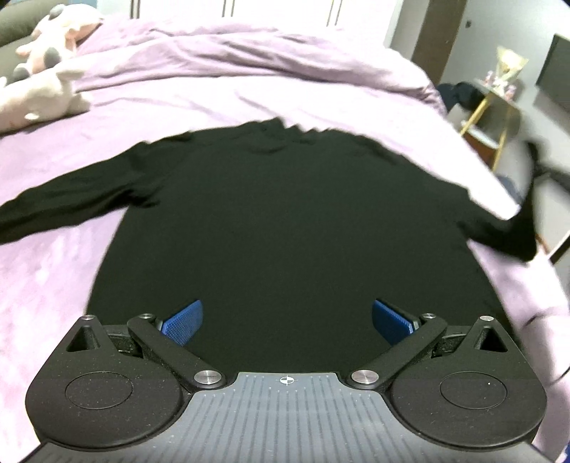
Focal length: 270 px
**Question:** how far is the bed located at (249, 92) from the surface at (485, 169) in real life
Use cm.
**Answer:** Best guess: 66.5 centimeters.

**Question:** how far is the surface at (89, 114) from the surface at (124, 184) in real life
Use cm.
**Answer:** Best guess: 37.3 centimeters.

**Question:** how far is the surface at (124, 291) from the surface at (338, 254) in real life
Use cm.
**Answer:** Best guess: 21.4 centimeters.

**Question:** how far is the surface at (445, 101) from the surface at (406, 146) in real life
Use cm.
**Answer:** Best guess: 208.3 centimeters.

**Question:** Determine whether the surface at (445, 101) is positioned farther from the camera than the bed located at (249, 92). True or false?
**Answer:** true

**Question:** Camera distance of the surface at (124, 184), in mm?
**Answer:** Maybe 288 millimeters.

